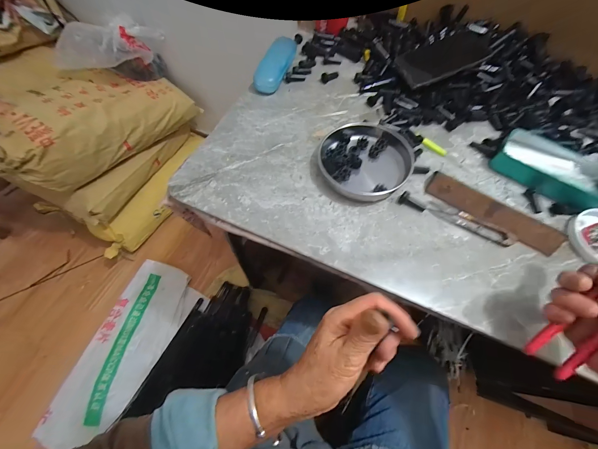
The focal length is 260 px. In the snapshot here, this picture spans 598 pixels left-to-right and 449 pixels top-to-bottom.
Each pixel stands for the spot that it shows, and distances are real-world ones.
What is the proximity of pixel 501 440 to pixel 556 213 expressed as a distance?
37.65 inches

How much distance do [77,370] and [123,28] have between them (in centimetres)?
121.1

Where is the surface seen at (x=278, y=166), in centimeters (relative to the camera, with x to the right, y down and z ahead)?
(-3.3, -9.4, 42.3)

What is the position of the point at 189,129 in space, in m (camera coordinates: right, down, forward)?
(-0.517, -0.447, 1.235)

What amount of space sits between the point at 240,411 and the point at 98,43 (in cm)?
113.8

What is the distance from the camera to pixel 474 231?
0.37 m

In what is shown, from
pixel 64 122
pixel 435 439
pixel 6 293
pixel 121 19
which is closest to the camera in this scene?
pixel 435 439

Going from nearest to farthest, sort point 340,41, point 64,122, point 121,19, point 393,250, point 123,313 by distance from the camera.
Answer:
point 393,250 < point 340,41 < point 64,122 < point 121,19 < point 123,313

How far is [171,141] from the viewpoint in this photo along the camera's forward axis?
3.874 feet

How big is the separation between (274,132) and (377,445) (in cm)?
54.2

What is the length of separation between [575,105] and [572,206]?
264mm

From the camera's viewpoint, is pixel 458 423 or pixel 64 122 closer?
pixel 64 122

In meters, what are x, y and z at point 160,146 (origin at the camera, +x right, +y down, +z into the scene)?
(-0.604, -0.339, 1.141)

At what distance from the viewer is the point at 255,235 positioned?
1.206 feet

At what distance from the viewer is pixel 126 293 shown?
1055 mm

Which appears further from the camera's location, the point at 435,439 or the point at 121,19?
the point at 121,19

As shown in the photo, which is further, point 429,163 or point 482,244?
point 429,163

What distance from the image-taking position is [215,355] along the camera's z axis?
845 mm

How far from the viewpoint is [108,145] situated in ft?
3.02

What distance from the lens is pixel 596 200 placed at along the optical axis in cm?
37.2

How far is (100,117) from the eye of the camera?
86.3 cm

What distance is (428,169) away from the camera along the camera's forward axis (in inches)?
16.39

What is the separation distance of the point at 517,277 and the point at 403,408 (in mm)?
279
